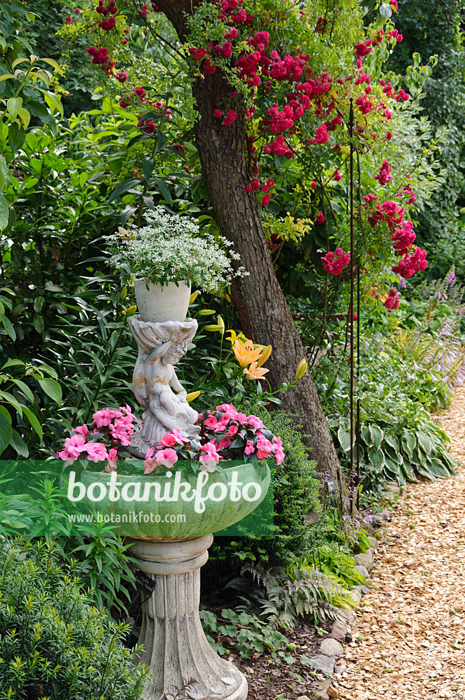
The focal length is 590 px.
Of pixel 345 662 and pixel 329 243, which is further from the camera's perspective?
pixel 329 243

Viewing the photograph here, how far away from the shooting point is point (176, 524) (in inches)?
69.7

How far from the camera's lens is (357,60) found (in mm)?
3061

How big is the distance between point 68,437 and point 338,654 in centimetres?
139

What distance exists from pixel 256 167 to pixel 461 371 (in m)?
3.83

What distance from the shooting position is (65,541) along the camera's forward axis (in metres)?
1.82

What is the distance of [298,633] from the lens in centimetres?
245

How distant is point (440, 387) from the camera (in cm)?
543

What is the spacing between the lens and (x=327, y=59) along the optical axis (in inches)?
115

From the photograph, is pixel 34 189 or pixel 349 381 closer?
pixel 34 189

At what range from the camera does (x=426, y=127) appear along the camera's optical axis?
17.5ft

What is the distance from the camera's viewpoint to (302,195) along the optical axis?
355 cm

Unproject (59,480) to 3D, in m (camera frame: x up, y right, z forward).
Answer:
(-0.43, -0.56, 1.94)

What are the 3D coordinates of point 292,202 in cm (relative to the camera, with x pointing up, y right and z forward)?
(91, 37, 368)

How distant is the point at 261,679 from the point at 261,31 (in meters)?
2.92

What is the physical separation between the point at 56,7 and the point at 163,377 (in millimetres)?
7052

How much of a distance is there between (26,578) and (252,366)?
4.40 feet

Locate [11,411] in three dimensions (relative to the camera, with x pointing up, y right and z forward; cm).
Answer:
(-26, -94, 253)

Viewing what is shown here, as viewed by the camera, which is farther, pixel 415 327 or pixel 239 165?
pixel 415 327

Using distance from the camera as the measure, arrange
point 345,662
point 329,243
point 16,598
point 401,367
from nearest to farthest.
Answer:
point 16,598 < point 345,662 < point 329,243 < point 401,367

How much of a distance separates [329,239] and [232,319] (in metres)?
0.78

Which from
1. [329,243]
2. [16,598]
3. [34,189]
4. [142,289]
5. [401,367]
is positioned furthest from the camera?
[401,367]

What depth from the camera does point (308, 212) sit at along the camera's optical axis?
11.8 ft
